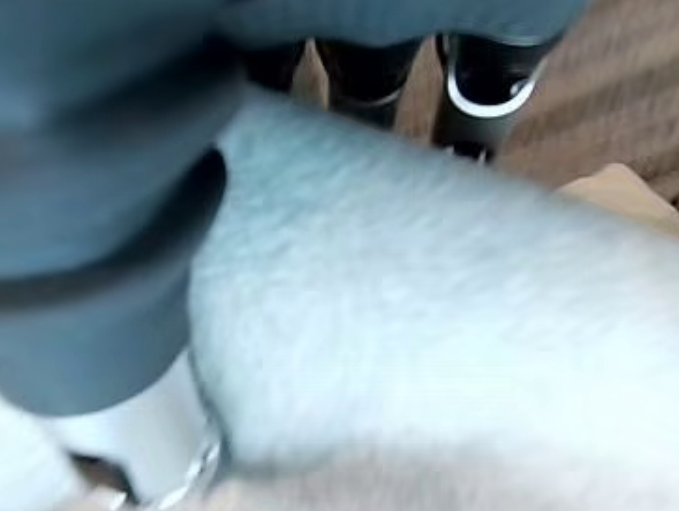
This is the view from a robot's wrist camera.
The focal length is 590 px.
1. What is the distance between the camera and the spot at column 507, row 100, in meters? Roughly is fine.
0.13 m
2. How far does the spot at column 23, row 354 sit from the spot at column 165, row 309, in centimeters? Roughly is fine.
2 cm
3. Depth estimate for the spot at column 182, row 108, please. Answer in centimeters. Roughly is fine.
6 cm
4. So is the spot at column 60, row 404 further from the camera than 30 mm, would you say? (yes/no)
Yes
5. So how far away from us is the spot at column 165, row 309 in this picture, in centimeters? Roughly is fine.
7 cm
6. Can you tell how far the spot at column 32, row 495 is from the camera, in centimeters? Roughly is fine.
9 cm
